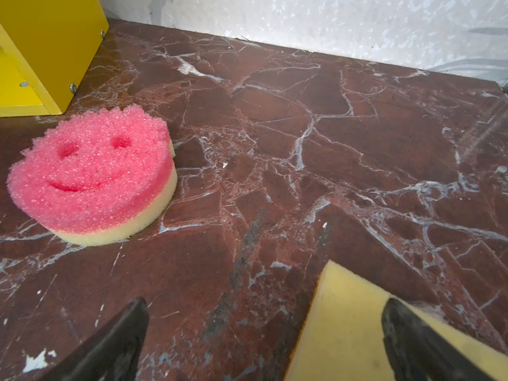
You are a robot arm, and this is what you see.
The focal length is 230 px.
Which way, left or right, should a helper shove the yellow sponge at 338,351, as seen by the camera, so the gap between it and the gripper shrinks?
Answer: Left.
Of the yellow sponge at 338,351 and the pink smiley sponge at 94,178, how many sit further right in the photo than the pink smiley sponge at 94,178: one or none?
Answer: One.
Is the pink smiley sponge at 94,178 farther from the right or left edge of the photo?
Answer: Right.
